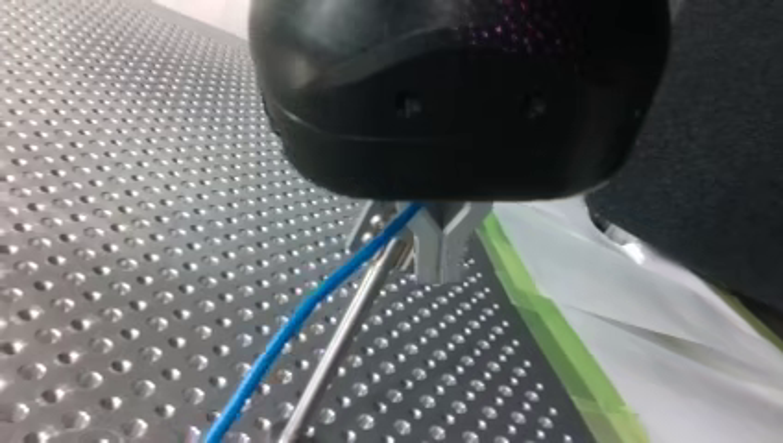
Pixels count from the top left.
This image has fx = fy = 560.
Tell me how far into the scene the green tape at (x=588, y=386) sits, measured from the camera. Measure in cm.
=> ~38.6 centimeters
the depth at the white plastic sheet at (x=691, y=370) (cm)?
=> ~49.9 centimeters
